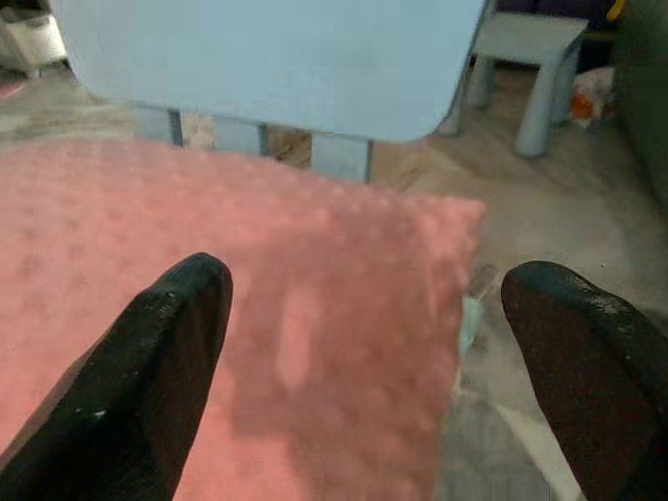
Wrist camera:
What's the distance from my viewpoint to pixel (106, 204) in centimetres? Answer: approximately 23.0 centimetres
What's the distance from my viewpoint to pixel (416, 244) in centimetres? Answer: approximately 22.9 centimetres
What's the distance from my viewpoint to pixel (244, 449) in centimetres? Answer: approximately 15.1 centimetres
